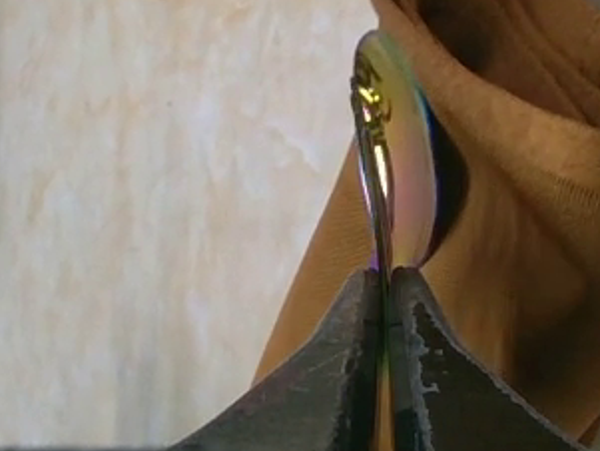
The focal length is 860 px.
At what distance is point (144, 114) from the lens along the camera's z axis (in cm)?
36.5

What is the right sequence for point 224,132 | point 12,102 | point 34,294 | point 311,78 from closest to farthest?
1. point 311,78
2. point 224,132
3. point 34,294
4. point 12,102

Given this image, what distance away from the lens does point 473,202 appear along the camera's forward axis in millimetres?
143

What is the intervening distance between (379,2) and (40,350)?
396mm

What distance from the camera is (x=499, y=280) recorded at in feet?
0.46

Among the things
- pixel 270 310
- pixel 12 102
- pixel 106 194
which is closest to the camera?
pixel 270 310

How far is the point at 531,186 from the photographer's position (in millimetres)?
131

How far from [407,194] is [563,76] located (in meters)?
0.03

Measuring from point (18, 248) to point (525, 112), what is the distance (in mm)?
477

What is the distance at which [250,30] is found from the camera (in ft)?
0.91

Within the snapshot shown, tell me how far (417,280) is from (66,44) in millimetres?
387

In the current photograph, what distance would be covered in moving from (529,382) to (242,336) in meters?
0.15

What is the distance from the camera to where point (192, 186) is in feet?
1.04

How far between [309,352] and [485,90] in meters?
0.06

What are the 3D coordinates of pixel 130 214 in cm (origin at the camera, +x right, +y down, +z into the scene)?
(-7.0, -0.5, 37.6)

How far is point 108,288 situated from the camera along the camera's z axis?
0.40m

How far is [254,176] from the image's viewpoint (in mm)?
275

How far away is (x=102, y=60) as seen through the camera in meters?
0.42

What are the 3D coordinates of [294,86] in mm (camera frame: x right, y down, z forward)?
(-1, -41, 253)

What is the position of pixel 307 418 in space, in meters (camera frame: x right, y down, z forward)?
(0.001, 0.019, 0.086)

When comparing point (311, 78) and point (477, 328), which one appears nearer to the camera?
point (477, 328)

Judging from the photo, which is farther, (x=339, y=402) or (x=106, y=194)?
(x=106, y=194)

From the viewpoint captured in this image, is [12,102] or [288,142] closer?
[288,142]
